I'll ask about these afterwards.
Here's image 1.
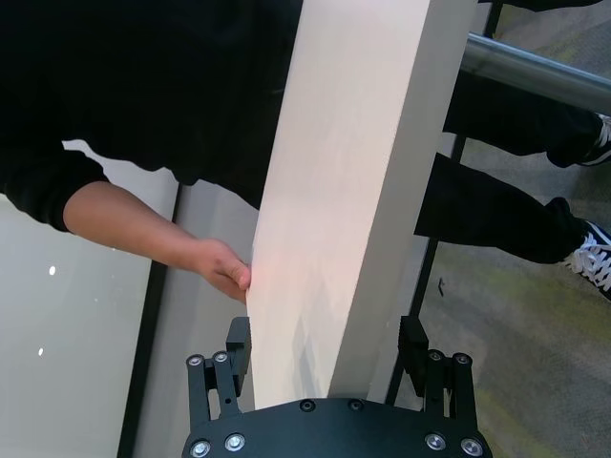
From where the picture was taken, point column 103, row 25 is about 47 cm away.
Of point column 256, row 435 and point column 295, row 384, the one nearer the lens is point column 256, row 435.
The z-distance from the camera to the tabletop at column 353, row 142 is 16 cm.
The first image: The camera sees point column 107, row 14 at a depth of 46 cm.
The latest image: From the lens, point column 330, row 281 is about 16 cm away.
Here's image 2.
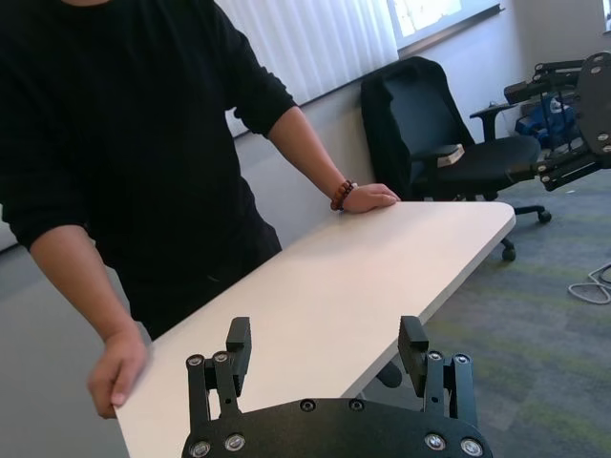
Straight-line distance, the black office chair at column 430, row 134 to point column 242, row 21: 108 cm.
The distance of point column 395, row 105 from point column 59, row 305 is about 164 cm.
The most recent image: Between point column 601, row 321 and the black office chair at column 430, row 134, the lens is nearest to point column 601, row 321.
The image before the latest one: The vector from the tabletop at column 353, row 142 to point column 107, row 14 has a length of 46 cm.
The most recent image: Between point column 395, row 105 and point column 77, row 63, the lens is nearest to point column 77, row 63.
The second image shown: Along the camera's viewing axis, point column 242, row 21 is 148 cm out.
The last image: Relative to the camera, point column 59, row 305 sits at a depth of 117 cm.
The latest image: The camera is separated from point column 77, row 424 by 123 cm.
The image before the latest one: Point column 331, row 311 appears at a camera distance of 15 cm.
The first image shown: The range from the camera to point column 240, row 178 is 63 cm.
